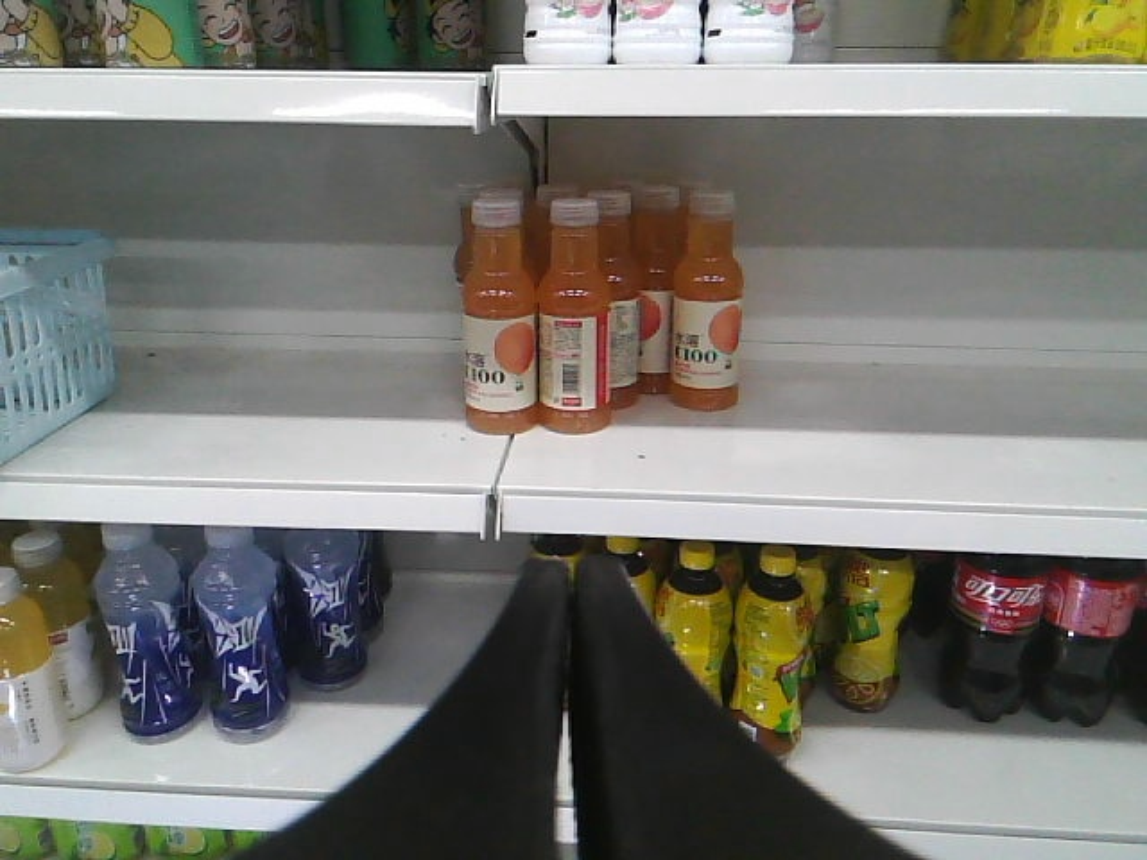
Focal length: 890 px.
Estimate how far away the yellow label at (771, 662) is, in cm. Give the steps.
Actual size ≈ 5.3 cm
Endpoints: (739, 659), (801, 665)
Size in pixels = sqrt((801 - 739)^2 + (665 - 659)^2) = 62 px
Distance = focal length * actual size / size in pixels = 890 * 5.3 / 62 = 76.1 cm
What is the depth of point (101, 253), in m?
0.794
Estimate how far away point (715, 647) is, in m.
0.783
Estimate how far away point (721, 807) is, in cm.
6.5
